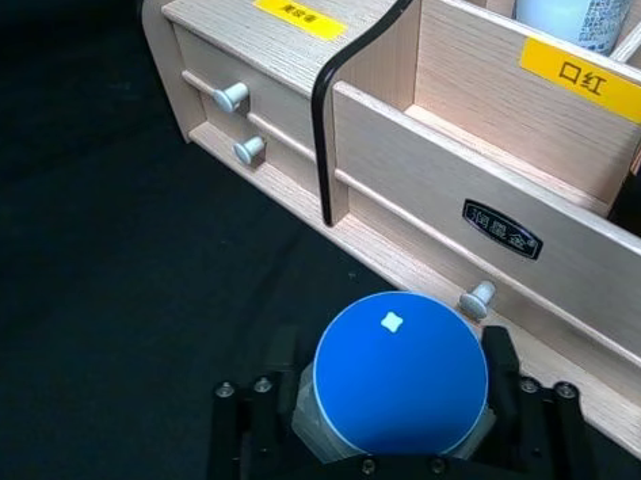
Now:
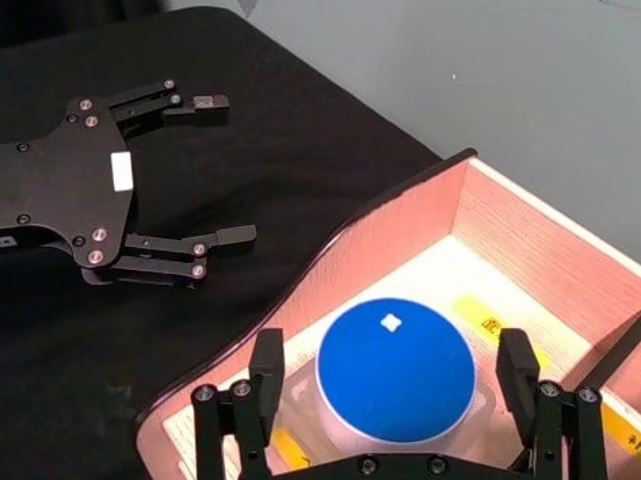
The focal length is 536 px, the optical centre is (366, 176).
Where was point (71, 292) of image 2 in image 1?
[57, 36]
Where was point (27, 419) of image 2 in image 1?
[44, 110]
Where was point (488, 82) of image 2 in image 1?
out of view
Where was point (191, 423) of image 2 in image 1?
[185, 4]
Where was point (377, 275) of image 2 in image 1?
out of view
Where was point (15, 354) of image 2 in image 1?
[19, 77]
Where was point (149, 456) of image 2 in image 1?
[155, 44]
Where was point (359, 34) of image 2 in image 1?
out of view
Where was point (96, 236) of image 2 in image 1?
out of view
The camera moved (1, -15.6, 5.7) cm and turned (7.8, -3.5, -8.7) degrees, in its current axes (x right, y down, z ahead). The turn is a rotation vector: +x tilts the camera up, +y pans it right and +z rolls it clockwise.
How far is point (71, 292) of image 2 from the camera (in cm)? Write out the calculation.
Same point in image 1: (57, 36)
Lens distortion: small
Without the rotation = (57, 36) rotated by (-7.8, 3.5, 8.7) degrees = (125, 75)
Disparity in y = 75 - 292 = -217 px
Pixels from centre = 75 - 176 = -101 px
Depth = (focal length · move down - pixels from centre · move ahead) / disparity = (536 · (-15.6) - (-101) · 5.7) / (-217) = (-8361.6 - (-575.7)) / (-217) = -7785.9 / (-217) = 35.9 cm
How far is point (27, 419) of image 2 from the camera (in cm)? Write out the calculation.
Same point in image 1: (44, 110)
Lens distortion: small
Without the rotation = (44, 110) rotated by (-7.8, 3.5, 8.7) degrees = (98, 141)
Disparity in y = 141 - 419 = -278 px
Pixels from centre = 141 - 176 = -35 px
Depth = (focal length · move down - pixels from centre · move ahead) / disparity = (536 · (-15.6) - (-35) · 5.7) / (-278) = (-8361.6 - (-199.5)) / (-278) = -8162.1 / (-278) = 29.4 cm
